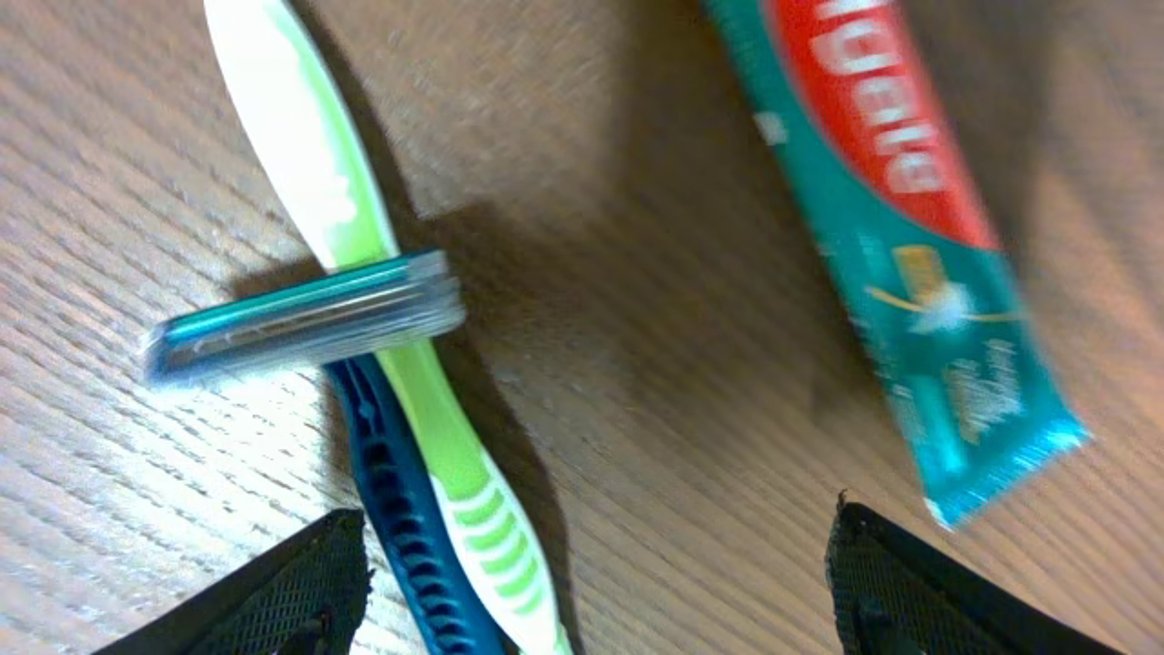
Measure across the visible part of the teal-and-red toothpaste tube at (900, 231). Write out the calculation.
Physical size: about 2.5 cm
Endpoints: (827, 264), (977, 198)
Size in pixels = sqrt((977 - 827)^2 + (264 - 198)^2) = 164 px
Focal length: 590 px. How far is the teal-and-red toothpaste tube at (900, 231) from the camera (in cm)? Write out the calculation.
Distance from the camera = focal length * physical size / size in pixels = 590 * 2.5 / 164 = 9.0 cm
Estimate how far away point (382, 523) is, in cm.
10.0
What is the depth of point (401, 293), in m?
0.09
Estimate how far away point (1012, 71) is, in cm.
10.7
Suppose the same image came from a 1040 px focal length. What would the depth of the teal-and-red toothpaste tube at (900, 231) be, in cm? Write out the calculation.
Distance from the camera = focal length * physical size / size in pixels = 1040 * 2.5 / 164 = 15.9 cm
